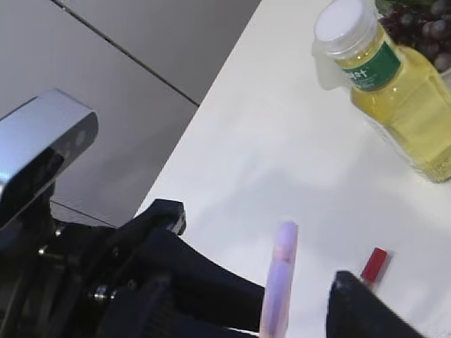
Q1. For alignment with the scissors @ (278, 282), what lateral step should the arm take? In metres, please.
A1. 0.011 metres to the right.

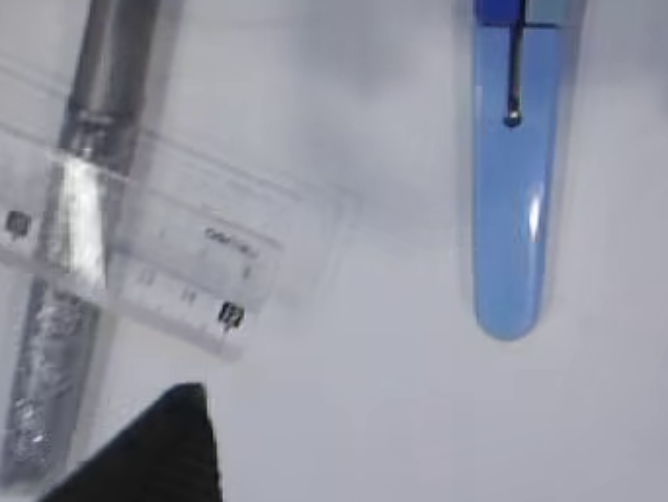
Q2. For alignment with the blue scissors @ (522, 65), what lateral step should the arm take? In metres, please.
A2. 0.017 metres to the right.

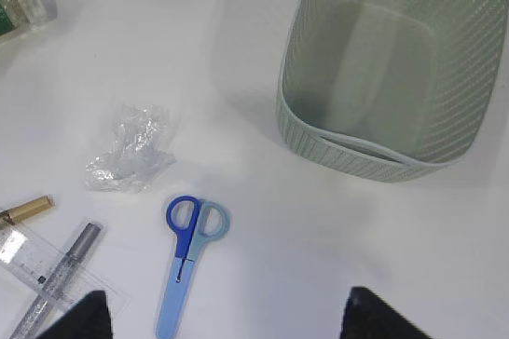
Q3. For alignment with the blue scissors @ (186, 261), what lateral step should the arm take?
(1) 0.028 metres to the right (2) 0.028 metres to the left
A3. (2) 0.028 metres to the left

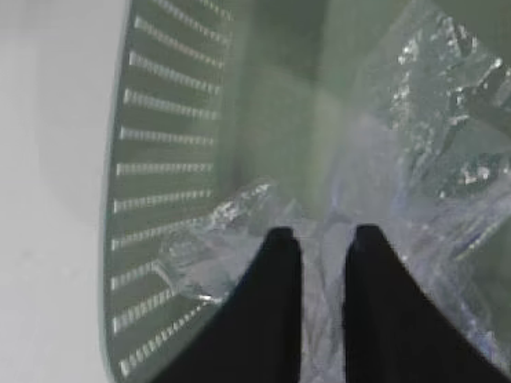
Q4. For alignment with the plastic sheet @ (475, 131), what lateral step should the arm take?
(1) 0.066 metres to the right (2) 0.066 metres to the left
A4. (1) 0.066 metres to the right

